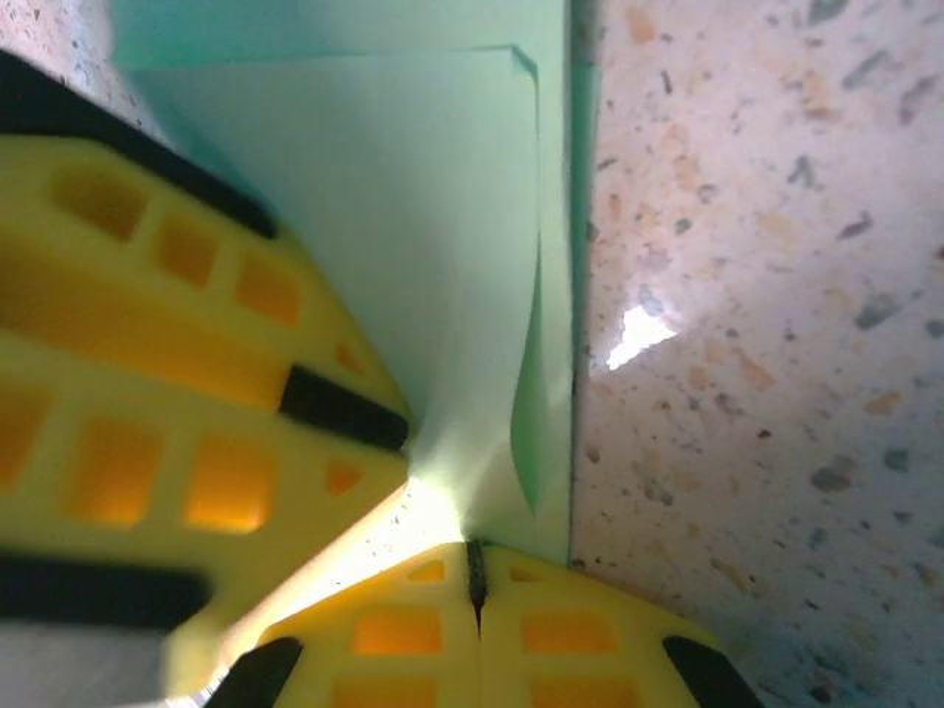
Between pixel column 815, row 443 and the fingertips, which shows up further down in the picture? the fingertips
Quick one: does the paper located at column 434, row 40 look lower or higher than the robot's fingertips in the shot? higher
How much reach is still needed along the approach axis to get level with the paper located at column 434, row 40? about 5 millimeters
